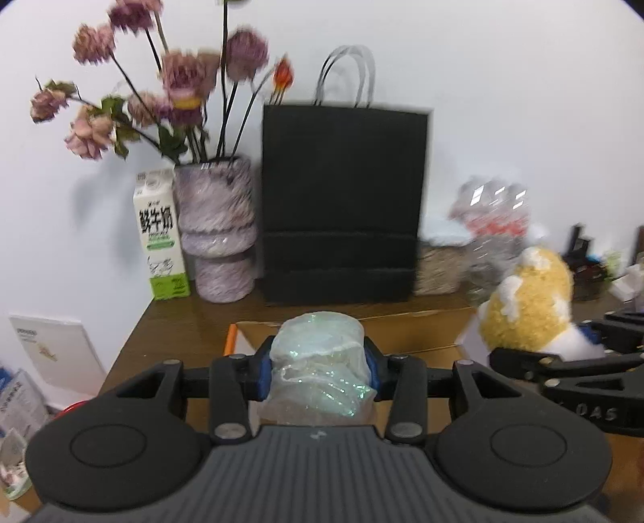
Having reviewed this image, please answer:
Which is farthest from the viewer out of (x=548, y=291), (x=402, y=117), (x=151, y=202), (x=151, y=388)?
(x=151, y=202)

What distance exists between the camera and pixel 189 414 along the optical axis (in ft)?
0.972

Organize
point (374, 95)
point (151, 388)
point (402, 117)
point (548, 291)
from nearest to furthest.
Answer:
1. point (151, 388)
2. point (548, 291)
3. point (402, 117)
4. point (374, 95)

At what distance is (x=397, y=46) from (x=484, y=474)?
0.605 metres

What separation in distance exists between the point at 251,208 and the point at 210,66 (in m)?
0.244

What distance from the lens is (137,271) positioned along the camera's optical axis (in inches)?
23.55

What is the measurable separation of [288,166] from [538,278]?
0.360m

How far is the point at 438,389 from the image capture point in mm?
96

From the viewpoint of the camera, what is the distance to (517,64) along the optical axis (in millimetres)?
430

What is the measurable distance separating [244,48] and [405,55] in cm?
32.3

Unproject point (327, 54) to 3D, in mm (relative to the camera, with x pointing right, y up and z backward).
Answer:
(14, 382, -435)

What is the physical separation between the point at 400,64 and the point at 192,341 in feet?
1.951

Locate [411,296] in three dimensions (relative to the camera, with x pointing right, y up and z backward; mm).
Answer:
(172, -51, -541)

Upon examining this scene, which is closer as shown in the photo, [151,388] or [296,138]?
[151,388]

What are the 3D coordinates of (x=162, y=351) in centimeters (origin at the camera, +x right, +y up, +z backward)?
(-23.4, -12.2, -39.4)

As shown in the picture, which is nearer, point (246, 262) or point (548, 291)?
point (548, 291)

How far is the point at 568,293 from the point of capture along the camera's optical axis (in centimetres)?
15.7

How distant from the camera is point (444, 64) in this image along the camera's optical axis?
1.454 ft

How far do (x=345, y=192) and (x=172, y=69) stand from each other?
300mm

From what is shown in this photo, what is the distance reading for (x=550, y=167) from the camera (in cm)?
53.9

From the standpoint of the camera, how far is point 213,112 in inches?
18.13

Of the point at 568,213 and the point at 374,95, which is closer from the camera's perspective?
the point at 374,95

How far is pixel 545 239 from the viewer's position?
55.1cm
